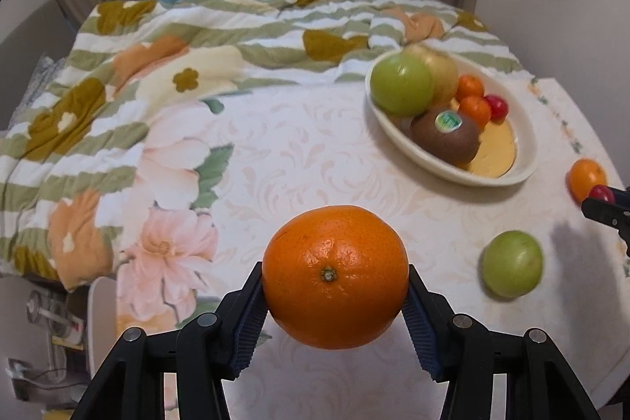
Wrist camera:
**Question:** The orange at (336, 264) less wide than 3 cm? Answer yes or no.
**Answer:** No.

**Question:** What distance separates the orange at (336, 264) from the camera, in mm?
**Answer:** That's 85 mm.

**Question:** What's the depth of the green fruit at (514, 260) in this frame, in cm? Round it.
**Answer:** 15 cm from the camera.

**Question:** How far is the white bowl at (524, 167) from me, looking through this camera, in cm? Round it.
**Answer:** It's 22 cm away.

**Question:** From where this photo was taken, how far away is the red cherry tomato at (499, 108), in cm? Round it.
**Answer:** Approximately 26 cm.

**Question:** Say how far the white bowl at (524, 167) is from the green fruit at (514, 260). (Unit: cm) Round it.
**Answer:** Looks like 12 cm.

